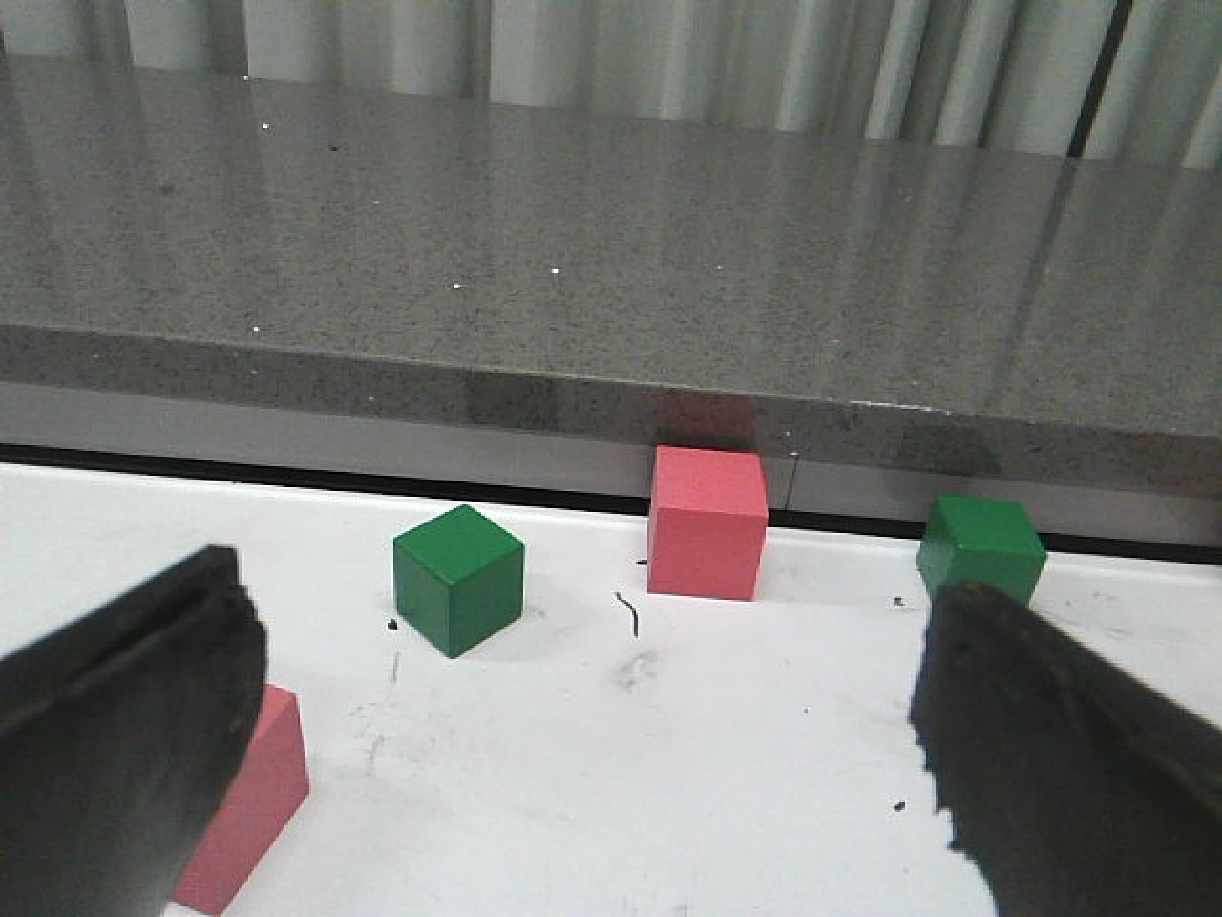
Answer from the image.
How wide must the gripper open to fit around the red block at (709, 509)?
It measures about 2.5 inches.
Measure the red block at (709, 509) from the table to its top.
Its top is 2.4 inches up.
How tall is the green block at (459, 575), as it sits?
Its top is 1.9 inches up.
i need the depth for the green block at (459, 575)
Approximately 17.6 inches.
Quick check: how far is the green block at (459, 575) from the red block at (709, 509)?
Straight line: 5.3 inches.
